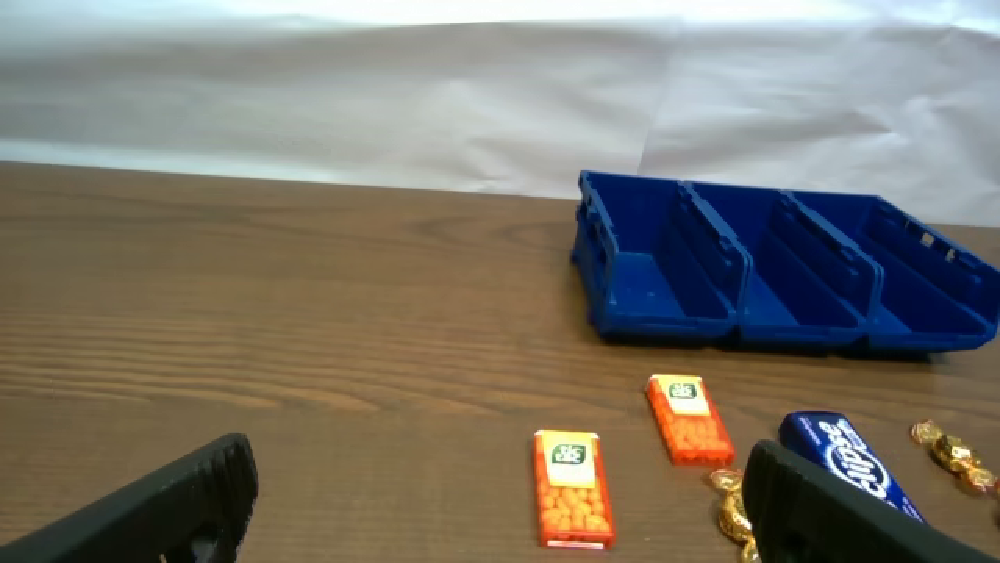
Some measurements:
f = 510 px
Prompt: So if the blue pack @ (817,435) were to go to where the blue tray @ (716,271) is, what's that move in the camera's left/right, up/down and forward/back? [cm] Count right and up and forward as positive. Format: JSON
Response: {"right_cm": -1.9, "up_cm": 10.1, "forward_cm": 9.4}

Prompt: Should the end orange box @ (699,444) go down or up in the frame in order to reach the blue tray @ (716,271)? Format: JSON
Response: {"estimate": "up"}

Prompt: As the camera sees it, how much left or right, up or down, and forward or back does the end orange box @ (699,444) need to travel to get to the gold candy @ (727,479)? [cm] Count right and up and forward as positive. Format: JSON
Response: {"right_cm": 1.2, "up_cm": -1.7, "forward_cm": -1.1}

